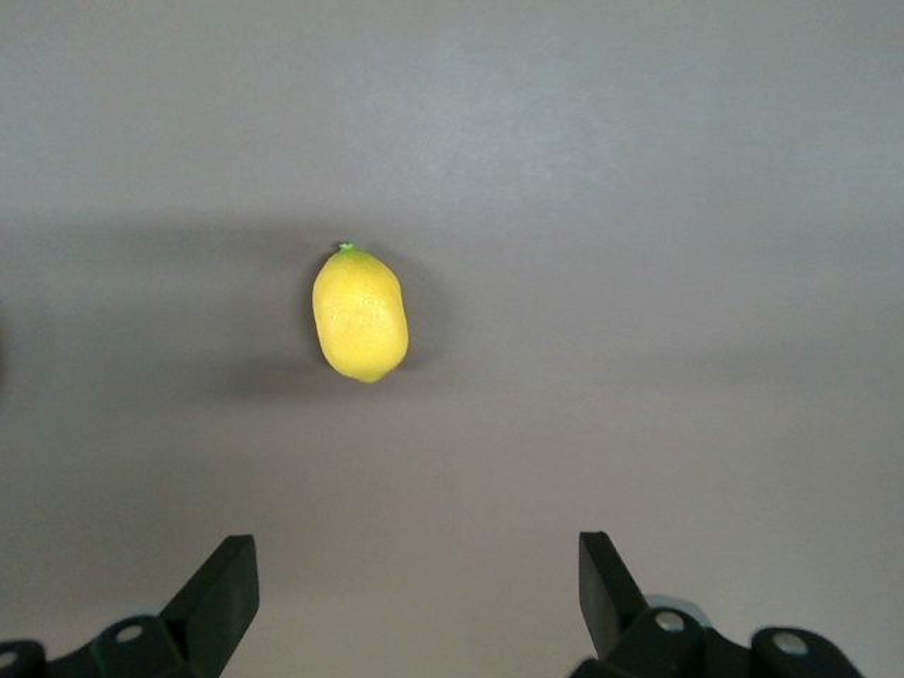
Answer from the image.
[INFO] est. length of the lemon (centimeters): 9.4
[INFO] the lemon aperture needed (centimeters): 5.7
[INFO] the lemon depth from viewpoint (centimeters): 33.1
